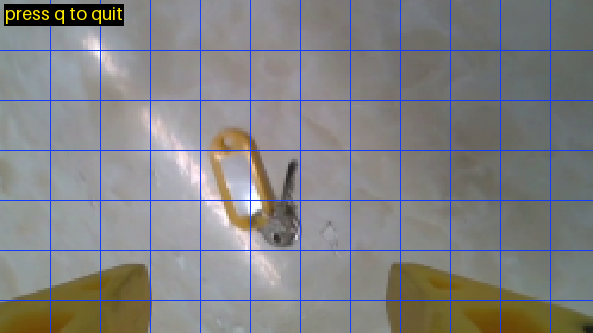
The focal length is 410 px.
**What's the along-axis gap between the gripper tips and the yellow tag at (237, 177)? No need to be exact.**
~99 mm

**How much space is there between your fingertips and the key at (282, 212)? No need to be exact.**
~102 mm

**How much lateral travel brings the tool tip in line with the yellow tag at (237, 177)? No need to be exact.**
Left by 14 mm

